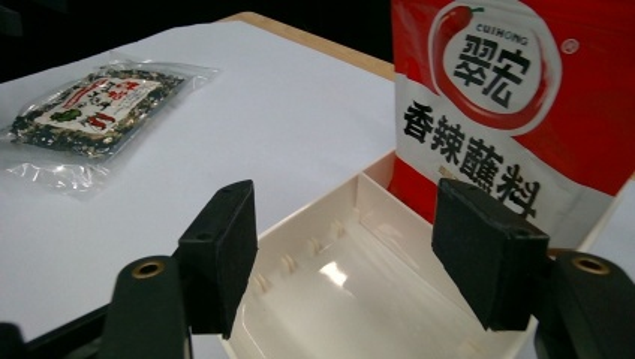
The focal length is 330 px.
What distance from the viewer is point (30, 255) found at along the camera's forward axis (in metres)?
0.280

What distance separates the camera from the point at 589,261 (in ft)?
0.212

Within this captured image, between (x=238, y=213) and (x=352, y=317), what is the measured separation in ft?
0.583

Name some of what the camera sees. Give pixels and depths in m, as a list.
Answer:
- packet (90, 108): 0.409 m
- pouch (508, 96): 0.156 m
- tray (352, 298): 0.239 m

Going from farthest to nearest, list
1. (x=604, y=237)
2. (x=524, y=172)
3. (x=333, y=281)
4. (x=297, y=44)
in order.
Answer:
(x=297, y=44) > (x=604, y=237) > (x=333, y=281) > (x=524, y=172)

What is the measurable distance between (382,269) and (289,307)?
7.6 centimetres

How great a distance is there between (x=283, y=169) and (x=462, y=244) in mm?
268

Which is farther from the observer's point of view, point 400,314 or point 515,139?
point 400,314

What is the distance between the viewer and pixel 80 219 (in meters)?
0.304

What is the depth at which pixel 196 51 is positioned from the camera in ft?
1.788

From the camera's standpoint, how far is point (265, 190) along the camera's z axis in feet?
1.054

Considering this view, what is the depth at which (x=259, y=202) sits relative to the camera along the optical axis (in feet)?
1.018

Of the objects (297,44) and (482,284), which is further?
(297,44)

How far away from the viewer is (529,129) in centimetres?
15.0

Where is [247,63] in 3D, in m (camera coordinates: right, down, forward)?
(-0.109, -0.183, 0.511)

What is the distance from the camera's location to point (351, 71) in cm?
48.3

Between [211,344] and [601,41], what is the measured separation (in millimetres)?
260

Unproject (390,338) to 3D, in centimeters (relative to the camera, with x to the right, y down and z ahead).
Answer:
(4.9, 10.8, 21.8)
